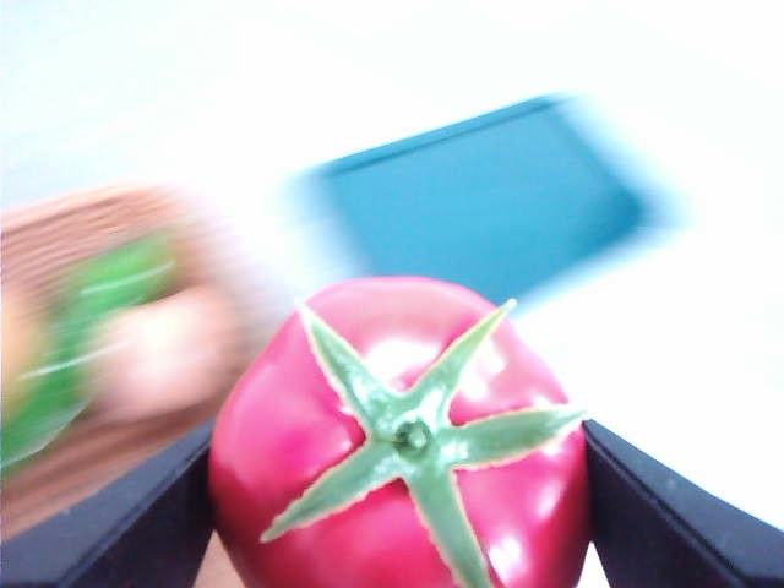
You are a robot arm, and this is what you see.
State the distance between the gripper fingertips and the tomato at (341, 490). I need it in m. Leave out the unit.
0.042

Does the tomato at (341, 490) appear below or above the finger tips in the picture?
below

